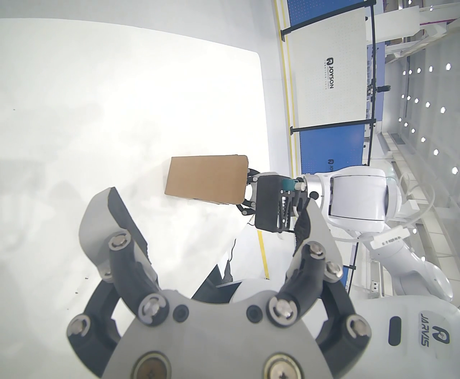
Prompt: Measure the width of the cardboard at pixel (x=206, y=178) from the image.
Response: Around 0.079 m

